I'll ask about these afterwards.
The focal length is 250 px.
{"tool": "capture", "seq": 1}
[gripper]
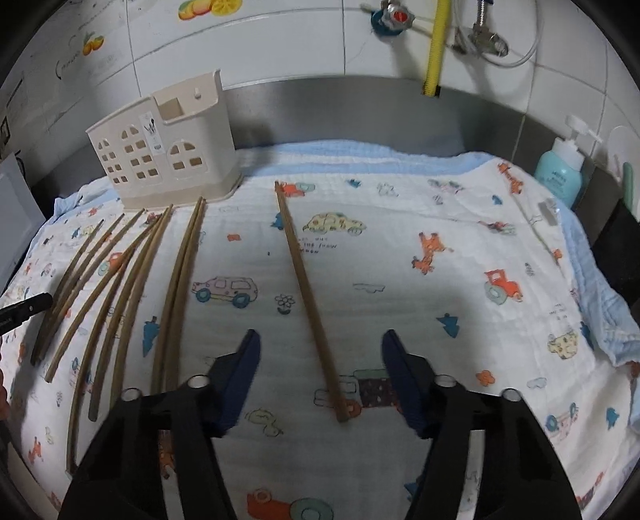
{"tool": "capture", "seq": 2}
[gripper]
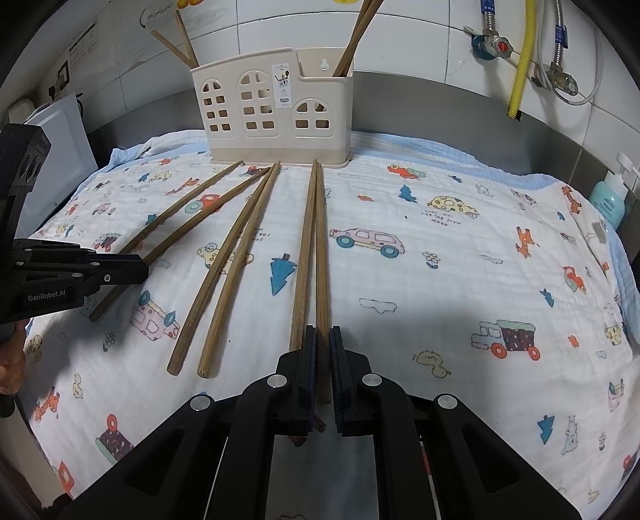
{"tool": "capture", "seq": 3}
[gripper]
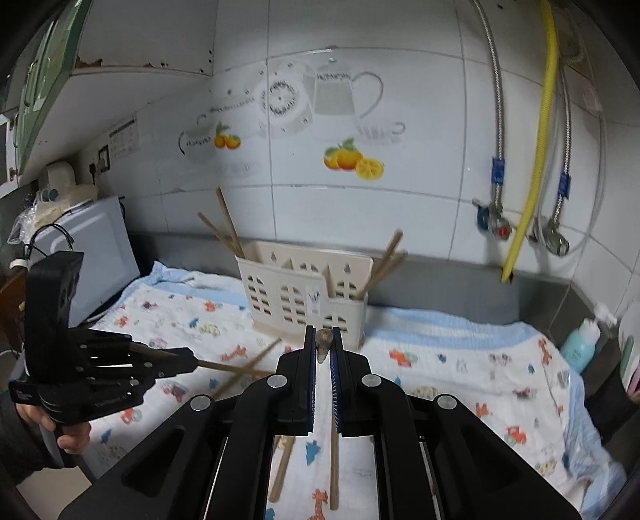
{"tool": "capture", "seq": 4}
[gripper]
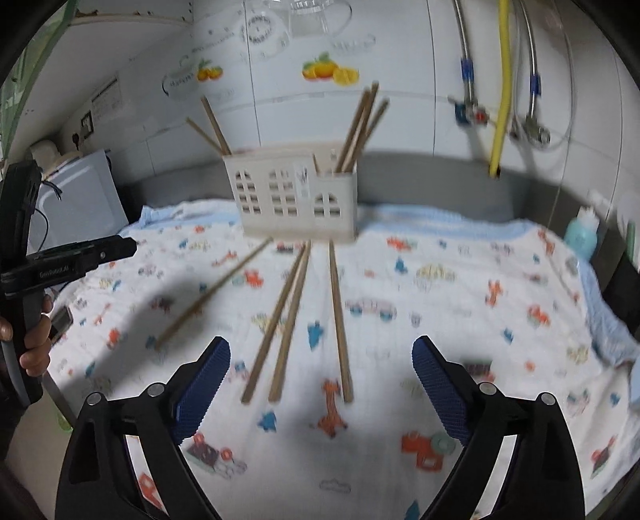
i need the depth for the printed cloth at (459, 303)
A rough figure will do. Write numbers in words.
two hundred fifty-one millimetres

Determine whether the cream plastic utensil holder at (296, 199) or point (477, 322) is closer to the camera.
point (477, 322)

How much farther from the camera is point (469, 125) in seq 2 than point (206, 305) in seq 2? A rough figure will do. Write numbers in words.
one hundred thirty-five millimetres

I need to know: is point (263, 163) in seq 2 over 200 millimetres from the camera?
yes

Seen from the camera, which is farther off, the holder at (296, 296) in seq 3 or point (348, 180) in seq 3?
point (348, 180) in seq 3

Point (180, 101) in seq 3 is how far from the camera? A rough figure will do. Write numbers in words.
three hundred seventy-eight millimetres

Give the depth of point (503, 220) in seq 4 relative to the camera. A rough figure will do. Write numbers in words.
three hundred ninety millimetres

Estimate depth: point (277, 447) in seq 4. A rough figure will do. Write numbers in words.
one hundred fifty-five millimetres

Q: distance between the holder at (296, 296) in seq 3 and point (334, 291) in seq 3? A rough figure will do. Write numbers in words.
seventy millimetres

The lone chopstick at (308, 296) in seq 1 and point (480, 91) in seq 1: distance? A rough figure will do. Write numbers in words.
four hundred three millimetres

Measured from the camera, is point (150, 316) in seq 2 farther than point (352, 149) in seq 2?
no

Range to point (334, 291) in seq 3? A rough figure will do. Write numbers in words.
three hundred eighty millimetres

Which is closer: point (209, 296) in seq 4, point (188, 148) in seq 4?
point (209, 296) in seq 4

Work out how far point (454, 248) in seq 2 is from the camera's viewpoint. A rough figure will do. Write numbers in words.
one hundred seventy-three millimetres

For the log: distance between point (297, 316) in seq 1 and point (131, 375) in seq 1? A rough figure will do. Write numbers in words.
one hundred thirty-three millimetres

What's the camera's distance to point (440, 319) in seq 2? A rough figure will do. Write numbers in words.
one hundred thirty-three millimetres

